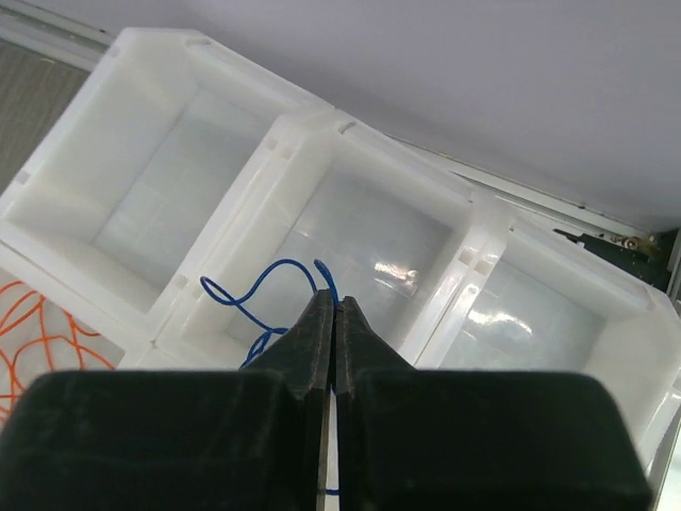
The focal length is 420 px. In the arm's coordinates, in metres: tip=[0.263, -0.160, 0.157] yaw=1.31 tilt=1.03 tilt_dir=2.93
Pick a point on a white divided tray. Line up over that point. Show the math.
White divided tray: at (123, 199)
Where the gripper would land: (355, 313)
Gap right in the picture ≈ -0.170 m
Gap up in the picture ≈ 0.082 m
Picture right, in the arm's axes = (cos(yaw), sin(yaw)) = (cos(1.31), sin(1.31)) = (0.258, 0.966)
Picture up, in the arm's axes = (-sin(yaw), cos(yaw)) = (-0.966, 0.258)
Move = gap right × picture right + gap up × picture up = -0.170 × (0.258, 0.966) + 0.082 × (-0.966, 0.258) = (-0.123, -0.143) m
New position = tip + move = (0.263, -0.160) + (-0.123, -0.143) = (0.140, -0.303) m
Distance to move = √((-0.123)² + (-0.143)²) = 0.189 m
Lined up before moving (within 0.02 m)? 0.189 ≥ 0.02, so no
